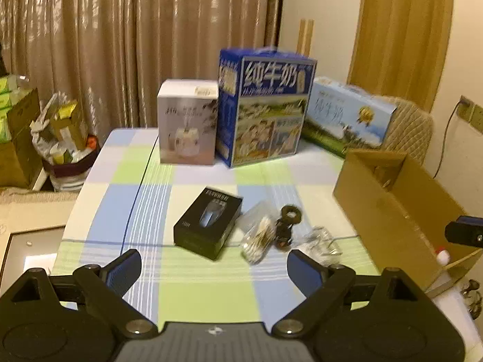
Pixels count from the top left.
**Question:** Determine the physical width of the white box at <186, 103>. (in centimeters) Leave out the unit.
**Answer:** 13.3

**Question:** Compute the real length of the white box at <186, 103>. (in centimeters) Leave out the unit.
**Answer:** 20.4

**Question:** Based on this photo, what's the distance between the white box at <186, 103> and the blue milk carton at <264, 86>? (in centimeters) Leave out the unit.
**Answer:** 17.7

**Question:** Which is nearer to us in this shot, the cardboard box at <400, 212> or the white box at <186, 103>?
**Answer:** cardboard box

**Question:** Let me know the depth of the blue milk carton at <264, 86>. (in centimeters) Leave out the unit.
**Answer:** 53.0

